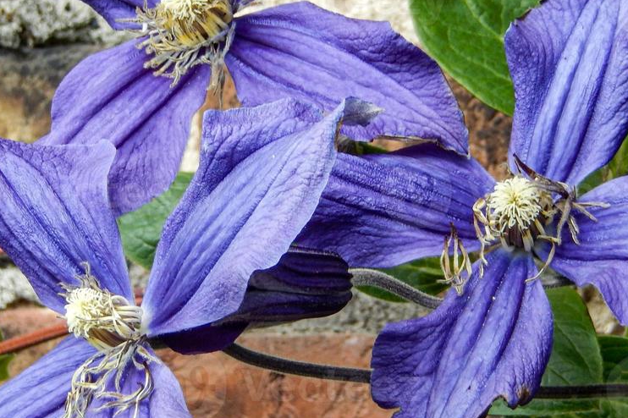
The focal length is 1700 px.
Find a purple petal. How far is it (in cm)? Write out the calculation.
Pixel: (344, 71)
Edges: (236, 33), (464, 122)
Span in the image = √((464 − 236)² + (122 − 33)²) = 245 px
Physical span ≈ 6.1 cm
Depth = focal length × physical span / span in the image = 1700 × 6.1 / 245 = 42.3 cm
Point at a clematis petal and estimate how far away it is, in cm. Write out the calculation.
Pixel: (239, 208)
Edges: (153, 334), (311, 107)
Span in the image = √((311 − 153)² + (334 − 107)²) = 277 px
Physical span ≈ 6.3 cm
Depth = focal length × physical span / span in the image = 1700 × 6.3 / 277 = 38.7 cm
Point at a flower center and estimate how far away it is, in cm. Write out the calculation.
Pixel: (110, 347)
Edges: (87, 271), (117, 411)
Span in the image = √((117 − 87)² + (411 − 271)²) = 143 px
Physical span ≈ 3.6 cm
Depth = focal length × physical span / span in the image = 1700 × 3.6 / 143 = 42.8 cm
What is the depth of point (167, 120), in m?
0.455
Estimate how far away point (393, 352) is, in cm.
38.5
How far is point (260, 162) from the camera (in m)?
0.381
